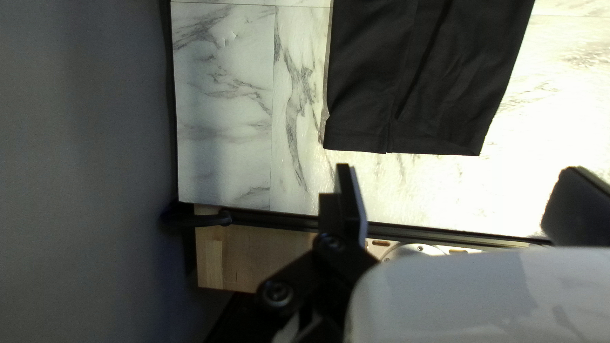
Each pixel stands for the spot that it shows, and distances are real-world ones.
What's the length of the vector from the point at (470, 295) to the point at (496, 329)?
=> 0.8 cm
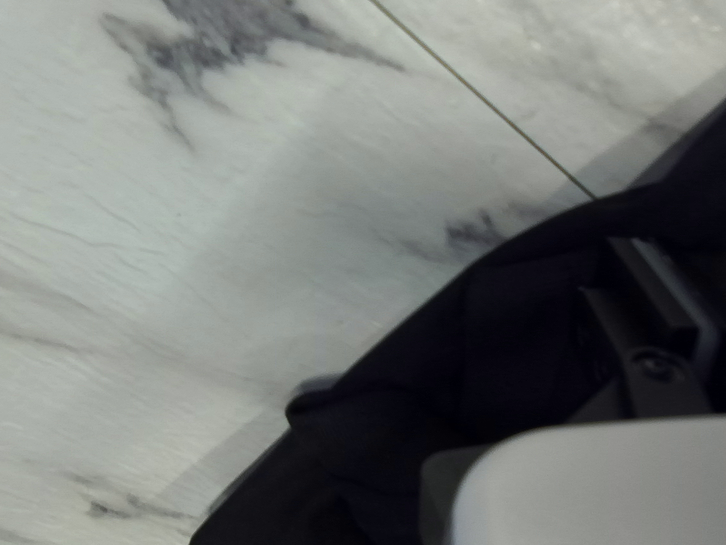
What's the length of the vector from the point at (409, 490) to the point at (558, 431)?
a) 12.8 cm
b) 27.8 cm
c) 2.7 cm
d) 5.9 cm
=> a
